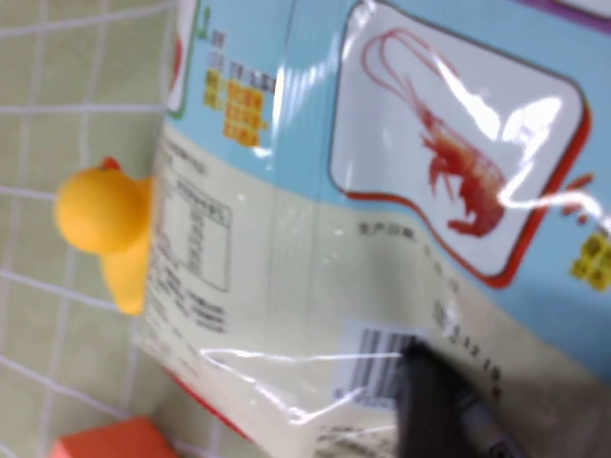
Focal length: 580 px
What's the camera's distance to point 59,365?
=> about 25.1 cm
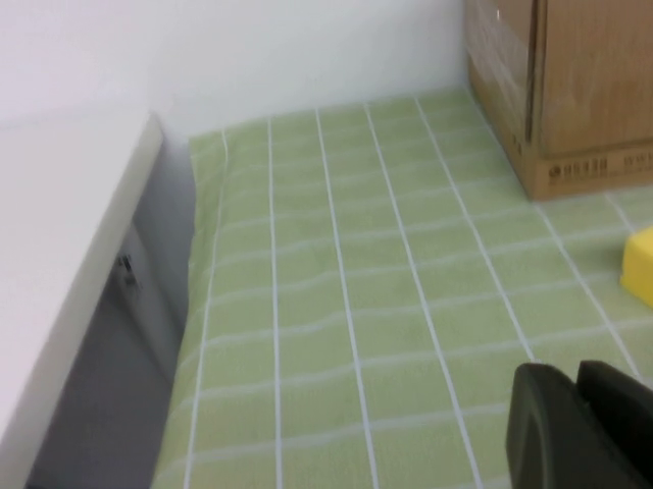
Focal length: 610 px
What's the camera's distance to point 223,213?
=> about 50.3 cm
